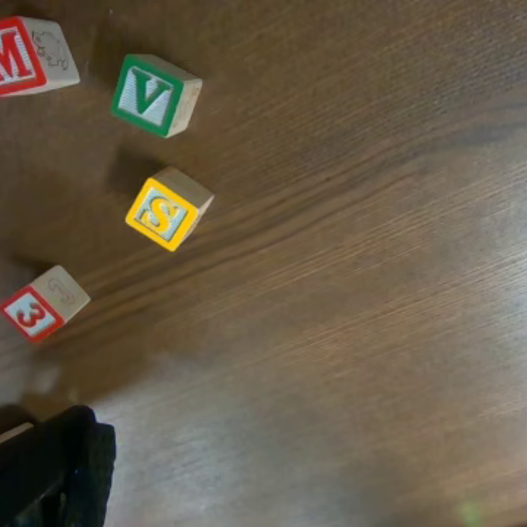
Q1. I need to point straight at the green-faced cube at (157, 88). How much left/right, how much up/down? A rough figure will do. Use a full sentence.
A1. Getting the TCP in line with the green-faced cube at (157, 88) takes 85mm to the left and 53mm up.

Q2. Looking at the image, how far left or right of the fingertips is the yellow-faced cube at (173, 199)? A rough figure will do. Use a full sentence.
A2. The arm's lateral step to align the jaws with the yellow-faced cube at (173, 199) is 85mm to the left.

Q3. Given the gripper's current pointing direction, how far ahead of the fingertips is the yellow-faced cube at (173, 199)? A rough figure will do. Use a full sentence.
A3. Along where the gripper points, the separation between its tips and the yellow-faced cube at (173, 199) is 166mm.

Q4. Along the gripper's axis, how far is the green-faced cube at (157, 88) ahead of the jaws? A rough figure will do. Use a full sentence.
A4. Projected onto the approach axis, the distance from the fingertips to the green-faced cube at (157, 88) comes to 167mm.

